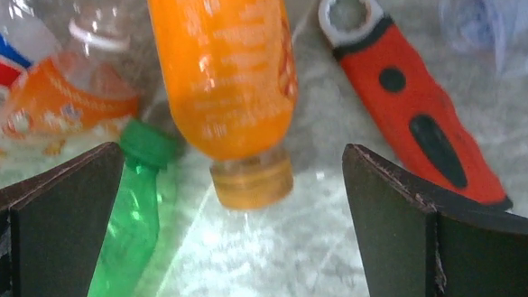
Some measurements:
Prompt: To bring the green bottle into line with the stationary gripper, toward which side of the picture should it be moved? Answer in JSON.
Response: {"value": "right"}

Prompt: do the fingertips overshoot the green bottle when the gripper goes 50 mm forward? Answer in JSON.
Response: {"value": true}

